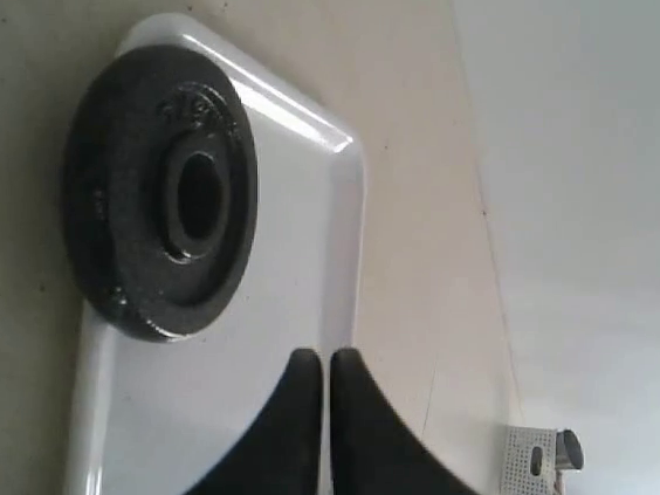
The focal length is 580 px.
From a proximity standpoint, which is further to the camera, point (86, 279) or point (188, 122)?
point (188, 122)

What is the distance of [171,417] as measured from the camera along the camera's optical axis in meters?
0.207

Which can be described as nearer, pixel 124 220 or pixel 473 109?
pixel 124 220

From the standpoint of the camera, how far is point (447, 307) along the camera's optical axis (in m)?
0.582

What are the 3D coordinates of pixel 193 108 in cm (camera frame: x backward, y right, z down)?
(-17.7, -4.2, -4.3)

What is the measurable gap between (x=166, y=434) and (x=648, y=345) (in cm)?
85.6

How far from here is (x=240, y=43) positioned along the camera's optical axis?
0.239 metres

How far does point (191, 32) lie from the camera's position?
0.649 ft

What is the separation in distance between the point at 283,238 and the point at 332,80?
10.3cm

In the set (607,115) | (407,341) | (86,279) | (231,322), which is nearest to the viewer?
(86,279)

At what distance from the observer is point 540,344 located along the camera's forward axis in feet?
3.152

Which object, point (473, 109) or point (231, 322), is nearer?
point (231, 322)

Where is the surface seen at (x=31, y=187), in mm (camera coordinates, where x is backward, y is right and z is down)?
(-154, -79, -16)

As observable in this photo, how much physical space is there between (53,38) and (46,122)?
23 mm

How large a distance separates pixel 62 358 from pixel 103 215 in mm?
49

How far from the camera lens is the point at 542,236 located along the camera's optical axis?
2.496ft

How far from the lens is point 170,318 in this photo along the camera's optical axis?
6.56 inches

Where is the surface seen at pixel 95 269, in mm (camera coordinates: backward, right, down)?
(-146, -59, 6)

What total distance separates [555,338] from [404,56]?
65.9 cm

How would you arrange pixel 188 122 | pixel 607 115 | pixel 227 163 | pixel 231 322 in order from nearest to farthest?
pixel 188 122
pixel 227 163
pixel 231 322
pixel 607 115

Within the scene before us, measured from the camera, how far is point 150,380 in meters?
0.196

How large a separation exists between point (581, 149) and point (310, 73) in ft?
1.463

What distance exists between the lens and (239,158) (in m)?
0.205
